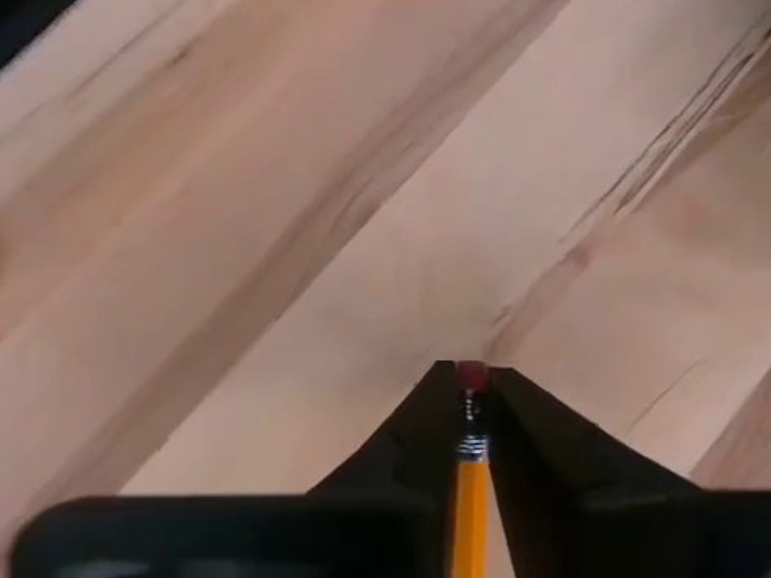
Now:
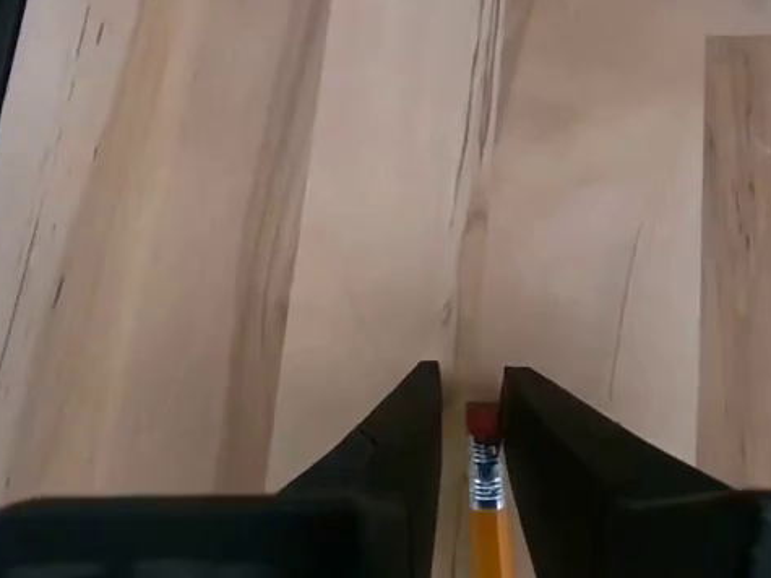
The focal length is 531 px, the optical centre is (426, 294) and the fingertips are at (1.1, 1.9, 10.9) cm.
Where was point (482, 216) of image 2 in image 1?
[584, 259]
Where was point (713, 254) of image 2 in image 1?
[742, 425]
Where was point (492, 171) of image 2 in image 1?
[617, 231]
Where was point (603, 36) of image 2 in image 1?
out of view
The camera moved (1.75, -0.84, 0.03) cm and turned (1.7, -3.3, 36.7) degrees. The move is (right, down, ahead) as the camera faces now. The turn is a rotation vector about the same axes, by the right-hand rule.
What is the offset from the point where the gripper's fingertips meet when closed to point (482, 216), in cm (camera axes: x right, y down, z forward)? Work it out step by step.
Same point in image 1: (584, 259)
Lens distortion: small
Without the rotation = (584, 259) rotated by (-1.7, 3.3, -36.7) degrees = (567, 175)
Parallax in x = 567 − 482 = 85 px
Pixels from centre = 567 − 426 = 141 px
Depth = (focal length × move right − pixels from centre × move ahead) ÷ parallax = (531 × 1.75 − 141 × 0.03) ÷ 85 = (929.25 − 4.23) ÷ 85 = 925.02 ÷ 85 = 10.9 cm
Right of the camera = (x − centre x) × depth ÷ focal length = (482 − 426) × 10.9 ÷ 531 = 1.1 cm
Down from the camera = (y − centre y) × depth ÷ focal length = (216 − 294) × 10.9 ÷ 531 = -1.6 cm
From the fingertips = (right, down, depth) − fingertips = (1.1, -1.6, 10.9) − (1.1, 1.9, 10.9) = (0.0, -3.5, 0.0) cm
If I closed now, would that point be between the fingertips? no
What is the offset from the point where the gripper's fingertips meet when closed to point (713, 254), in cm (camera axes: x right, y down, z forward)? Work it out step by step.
Same point in image 1: (742, 425)
Lens distortion: small
Without the rotation = (742, 425) rotated by (-1.7, 3.3, -36.7) degrees = (805, 212)
Parallax in x = 805 − 713 = 92 px
Pixels from centre = 805 − 426 = 379 px
Depth = (focal length × move right − pixels from centre × move ahead) ÷ parallax = (531 × 1.75 − 379 × 0.03) ÷ 92 = (929.25 − 11.37) ÷ 92 = 917.88 ÷ 92 = 10.0 cm
Right of the camera = (x − centre x) × depth ÷ focal length = (713 − 426) × 10.0 ÷ 531 = 5.4 cm
Down from the camera = (y − centre y) × depth ÷ focal length = (254 − 294) × 10.0 ÷ 531 = -0.8 cm
From the fingertips = (right, down, depth) − fingertips = (5.4, -0.8, 10.0) − (1.1, 1.9, 10.9) = (4.3, -2.7, -0.9) cm
If I closed now, would that point be between the fingertips? no
